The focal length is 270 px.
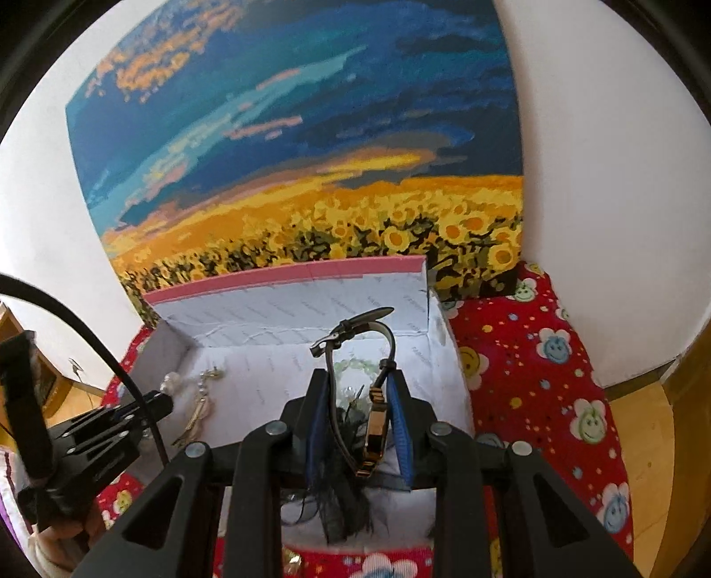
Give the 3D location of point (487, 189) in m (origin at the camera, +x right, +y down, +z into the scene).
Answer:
(0.105, -0.095, 0.186)

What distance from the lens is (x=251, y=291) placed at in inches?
8.12

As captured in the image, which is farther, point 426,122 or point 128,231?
point 128,231

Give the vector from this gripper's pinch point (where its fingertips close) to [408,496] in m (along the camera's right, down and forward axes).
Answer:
(0.031, 0.079, 0.008)

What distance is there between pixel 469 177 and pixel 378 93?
9.5cm

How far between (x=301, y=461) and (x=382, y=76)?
0.736ft

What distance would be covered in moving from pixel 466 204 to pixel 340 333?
0.490 feet

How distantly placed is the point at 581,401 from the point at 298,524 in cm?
21.8

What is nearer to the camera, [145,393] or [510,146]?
[510,146]

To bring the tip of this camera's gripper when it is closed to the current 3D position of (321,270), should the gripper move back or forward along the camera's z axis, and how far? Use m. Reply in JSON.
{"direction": "forward", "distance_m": 0.051}

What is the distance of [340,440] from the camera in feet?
0.423

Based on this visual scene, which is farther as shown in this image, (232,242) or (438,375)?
(232,242)

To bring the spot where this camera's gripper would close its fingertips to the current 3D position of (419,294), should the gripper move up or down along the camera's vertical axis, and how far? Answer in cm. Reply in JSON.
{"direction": "up", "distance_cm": 4.6}

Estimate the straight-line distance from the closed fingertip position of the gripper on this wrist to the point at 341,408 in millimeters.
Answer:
69

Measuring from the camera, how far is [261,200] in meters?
0.211

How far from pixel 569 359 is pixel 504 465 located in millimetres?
175

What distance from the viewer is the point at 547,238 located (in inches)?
9.68

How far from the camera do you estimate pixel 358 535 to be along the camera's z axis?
0.401 feet

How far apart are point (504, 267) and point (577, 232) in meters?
0.130

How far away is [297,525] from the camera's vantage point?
0.132 metres

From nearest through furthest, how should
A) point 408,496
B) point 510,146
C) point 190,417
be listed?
point 408,496 → point 510,146 → point 190,417

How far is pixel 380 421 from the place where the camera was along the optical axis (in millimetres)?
99

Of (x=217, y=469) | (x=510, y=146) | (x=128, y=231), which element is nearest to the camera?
(x=217, y=469)

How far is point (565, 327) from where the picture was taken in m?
0.195

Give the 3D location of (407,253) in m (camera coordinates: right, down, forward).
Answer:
(0.044, -0.047, 0.229)

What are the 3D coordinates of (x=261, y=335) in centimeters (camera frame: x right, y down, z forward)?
(-9.2, 2.6, 25.1)

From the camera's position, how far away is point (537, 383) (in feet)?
0.554
